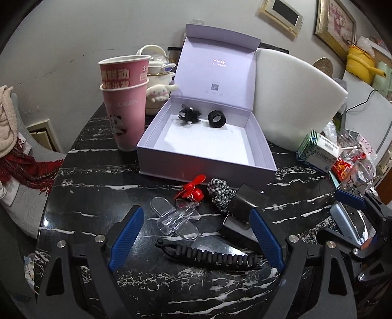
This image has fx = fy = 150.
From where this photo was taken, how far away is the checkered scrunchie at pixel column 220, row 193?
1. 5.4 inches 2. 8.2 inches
2. 8.2 inches
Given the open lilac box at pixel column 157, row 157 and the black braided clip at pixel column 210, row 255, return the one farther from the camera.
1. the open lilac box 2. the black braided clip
1. the open lilac box
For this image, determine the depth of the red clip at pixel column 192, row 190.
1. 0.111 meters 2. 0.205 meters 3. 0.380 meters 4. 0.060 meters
2. 0.205 meters
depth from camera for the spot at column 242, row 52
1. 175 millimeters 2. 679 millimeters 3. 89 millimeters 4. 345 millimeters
4. 345 millimeters
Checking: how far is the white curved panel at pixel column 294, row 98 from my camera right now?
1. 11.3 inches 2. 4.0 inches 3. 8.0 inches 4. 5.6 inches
1. 11.3 inches
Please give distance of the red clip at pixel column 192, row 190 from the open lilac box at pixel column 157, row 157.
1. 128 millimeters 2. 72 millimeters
2. 72 millimeters
